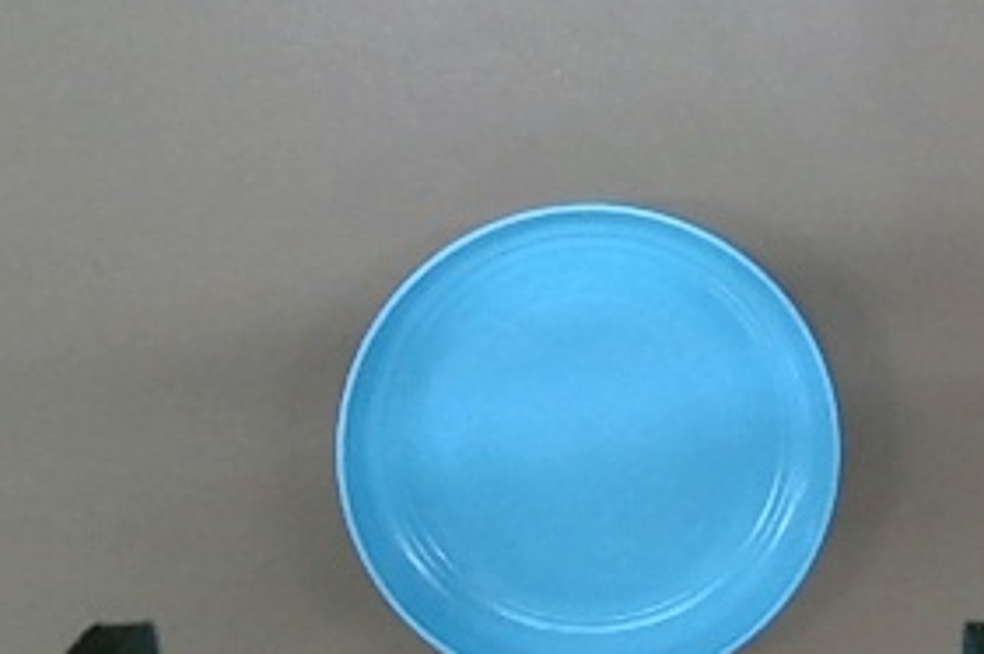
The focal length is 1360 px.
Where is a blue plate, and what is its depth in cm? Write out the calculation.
Pixel: (590, 449)
Opposite edges: (337, 451), (838, 451)
Apparent size = 838 − 337 = 501 px
Physical size ≈ 19.7 cm
Distance from the camera = focal length × physical size / apparent size = 1360 × 19.7 / 501 = 53.5 cm
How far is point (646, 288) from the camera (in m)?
0.55
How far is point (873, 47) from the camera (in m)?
0.55
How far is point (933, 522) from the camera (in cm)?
56.4
